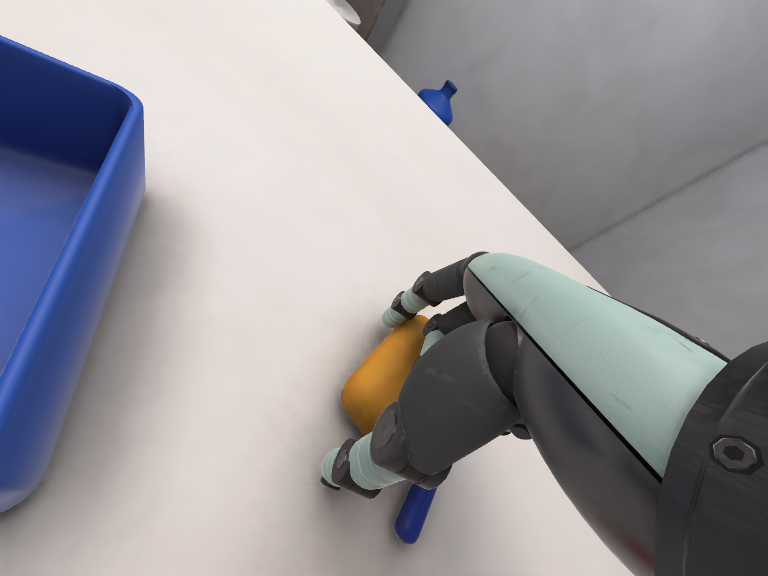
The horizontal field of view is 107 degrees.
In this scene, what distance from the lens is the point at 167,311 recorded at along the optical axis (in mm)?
138

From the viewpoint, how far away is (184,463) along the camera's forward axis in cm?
11.6

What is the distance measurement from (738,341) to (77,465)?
2.142 metres

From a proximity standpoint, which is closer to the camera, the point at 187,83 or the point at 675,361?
the point at 675,361

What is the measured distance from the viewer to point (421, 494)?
15.4 centimetres

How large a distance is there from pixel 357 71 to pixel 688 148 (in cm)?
286.9

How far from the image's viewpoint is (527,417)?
0.195 feet

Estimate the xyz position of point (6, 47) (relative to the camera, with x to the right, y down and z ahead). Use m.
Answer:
(-0.136, -0.087, 0.103)

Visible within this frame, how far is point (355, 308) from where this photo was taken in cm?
20.4

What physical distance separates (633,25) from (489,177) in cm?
239.0

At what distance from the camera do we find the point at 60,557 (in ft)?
0.295

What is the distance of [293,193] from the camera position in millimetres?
224

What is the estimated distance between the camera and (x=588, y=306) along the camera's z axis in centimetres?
6.2

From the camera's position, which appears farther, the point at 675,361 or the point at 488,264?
the point at 488,264

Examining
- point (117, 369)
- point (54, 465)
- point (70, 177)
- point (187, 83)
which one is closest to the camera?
point (54, 465)

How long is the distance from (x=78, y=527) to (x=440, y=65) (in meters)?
2.939

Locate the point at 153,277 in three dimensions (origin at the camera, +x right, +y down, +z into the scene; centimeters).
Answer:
(-11.5, -0.5, 14.2)

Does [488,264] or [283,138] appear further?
[283,138]

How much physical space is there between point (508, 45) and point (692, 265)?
1933mm

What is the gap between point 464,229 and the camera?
14.48 inches

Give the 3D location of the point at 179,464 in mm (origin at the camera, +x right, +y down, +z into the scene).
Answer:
(-83, 71, 115)

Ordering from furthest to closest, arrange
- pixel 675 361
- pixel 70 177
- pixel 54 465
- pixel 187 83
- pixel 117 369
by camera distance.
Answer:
pixel 187 83 > pixel 70 177 > pixel 117 369 > pixel 54 465 > pixel 675 361

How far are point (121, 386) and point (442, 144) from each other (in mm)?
500
